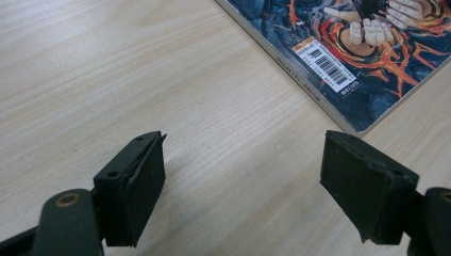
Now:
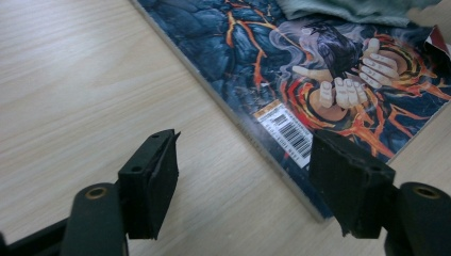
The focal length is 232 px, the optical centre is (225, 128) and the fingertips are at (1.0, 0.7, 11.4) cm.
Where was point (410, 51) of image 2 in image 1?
out of view
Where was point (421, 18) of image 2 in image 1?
out of view
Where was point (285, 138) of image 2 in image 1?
[321, 68]
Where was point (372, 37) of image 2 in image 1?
out of view
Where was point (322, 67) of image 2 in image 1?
[351, 9]
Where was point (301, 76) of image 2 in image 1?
[332, 16]
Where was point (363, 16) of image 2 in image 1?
out of view
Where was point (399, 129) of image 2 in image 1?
[422, 63]
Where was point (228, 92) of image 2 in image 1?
[267, 29]
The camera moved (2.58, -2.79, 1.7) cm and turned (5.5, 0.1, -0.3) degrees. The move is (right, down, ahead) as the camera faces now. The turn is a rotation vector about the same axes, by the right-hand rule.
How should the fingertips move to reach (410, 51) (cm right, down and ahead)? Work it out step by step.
Same point in image 1: out of view, so can't triangulate
Depth ≈ 17.9 cm
Right of the camera = (x − centre x) × depth ÷ focal length = (410 − 225) × 17.9 ÷ 232 = 14.3 cm
Down from the camera = (y − centre y) × depth ÷ focal length = (51 − 128) × 17.9 ÷ 232 = -5.9 cm
Offset = (right, down, depth) − fingertips = (14.3, -5.9, 17.9) − (1.0, 0.7, 11.4) = (13.3, -6.6, 6.5) cm
Between the fingers? no
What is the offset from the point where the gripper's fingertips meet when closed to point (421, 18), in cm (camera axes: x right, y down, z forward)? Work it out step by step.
Same point in image 1: out of view, so can't triangulate
Depth ≈ 20.6 cm
Right of the camera ≈ 17.6 cm
Down from the camera ≈ -9.8 cm
Offset = (right, down, depth) − fingertips = (17.6, -9.8, 20.6) − (1.0, 0.7, 11.4) = (16.6, -10.5, 9.2) cm
Between the fingers? no
